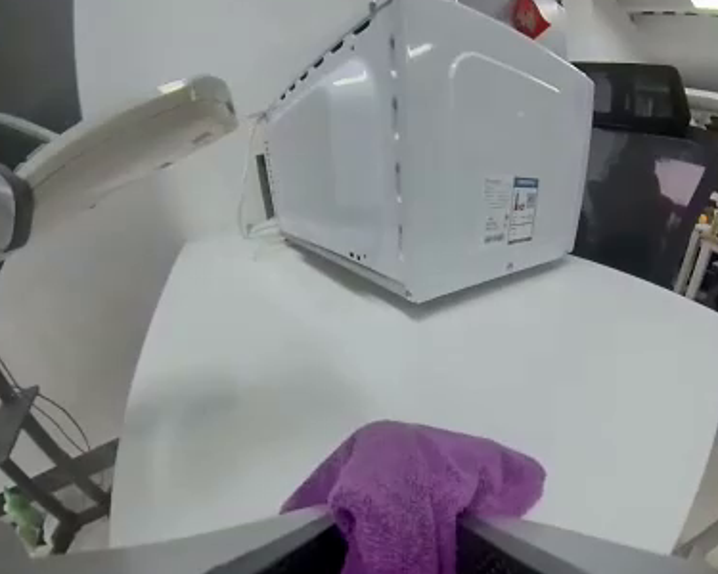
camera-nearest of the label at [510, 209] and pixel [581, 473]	pixel [581, 473]
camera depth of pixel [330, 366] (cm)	21.1
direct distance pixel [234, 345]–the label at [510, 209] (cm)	29.7
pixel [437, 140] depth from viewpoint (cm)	21.4
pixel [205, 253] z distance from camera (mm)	680
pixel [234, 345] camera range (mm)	259
